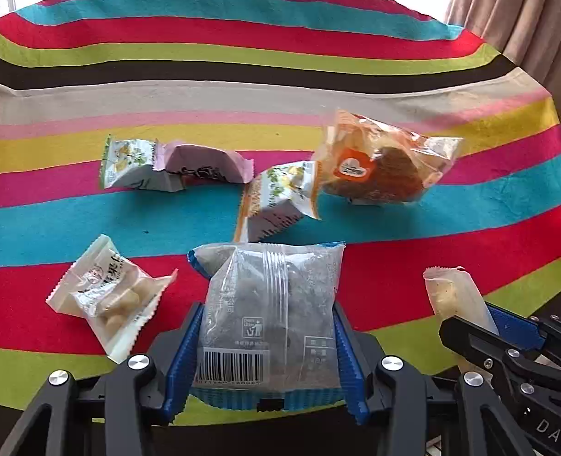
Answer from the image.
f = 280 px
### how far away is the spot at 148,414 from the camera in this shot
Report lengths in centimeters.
Looks like 5.8 centimeters.

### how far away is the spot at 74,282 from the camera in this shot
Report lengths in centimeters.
Looks like 14.1 centimeters.

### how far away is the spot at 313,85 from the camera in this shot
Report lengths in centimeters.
Looks like 35.1 centimeters.

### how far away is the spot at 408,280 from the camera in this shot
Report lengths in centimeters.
Looks like 20.2 centimeters.

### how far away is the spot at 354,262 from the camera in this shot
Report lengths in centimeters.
Looks like 20.4 centimeters.

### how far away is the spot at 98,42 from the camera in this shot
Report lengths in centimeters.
Looks like 27.8 centimeters.

